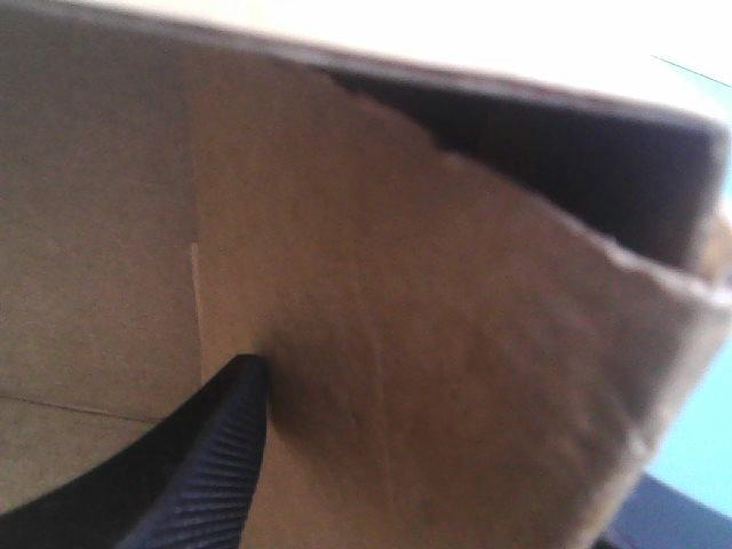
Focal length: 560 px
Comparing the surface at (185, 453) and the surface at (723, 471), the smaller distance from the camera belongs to the surface at (185, 453).
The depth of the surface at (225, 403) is 9.5 cm.
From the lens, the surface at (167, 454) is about 8.0 cm away.
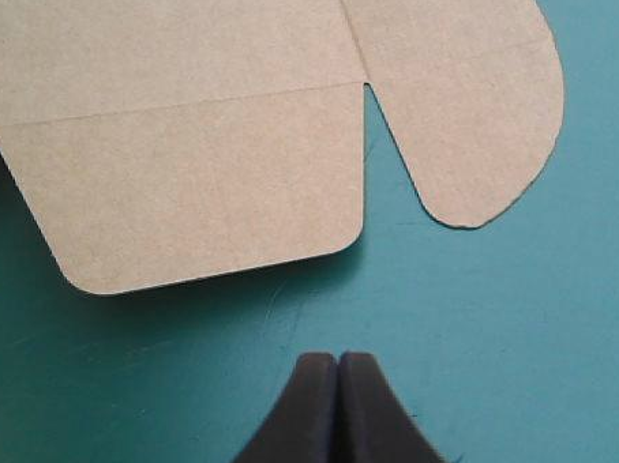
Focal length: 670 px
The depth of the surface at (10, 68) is 32.5 cm.
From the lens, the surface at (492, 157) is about 32.2 cm away.
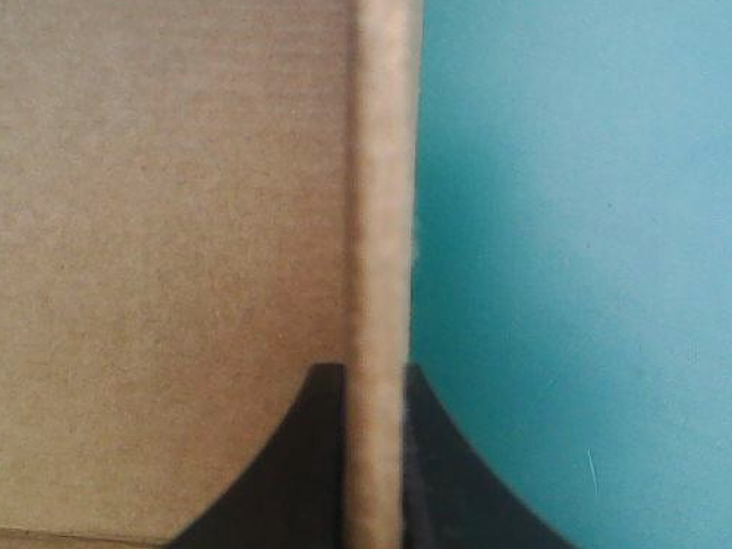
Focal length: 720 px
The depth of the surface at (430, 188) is 28.8 cm.
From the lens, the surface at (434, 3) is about 29.1 cm away.
